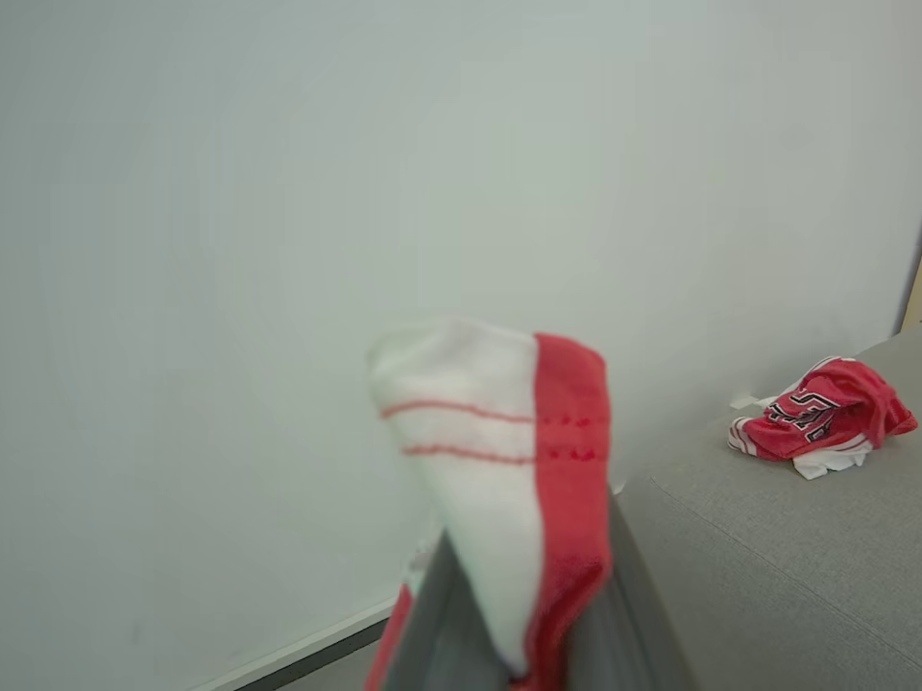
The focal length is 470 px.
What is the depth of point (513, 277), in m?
0.714
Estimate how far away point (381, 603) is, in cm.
76.8
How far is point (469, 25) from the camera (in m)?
0.576
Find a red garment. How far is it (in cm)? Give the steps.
Location: (840, 409)
Edge pixels: (815, 367), (825, 447)
Apparent size = √((825 − 815)² + (447 − 367)²) = 81 px
Real size ≈ 10.0 cm
Depth = focal length × real size / apparent size = 470 × 10.0 / 81 = 58.0 cm
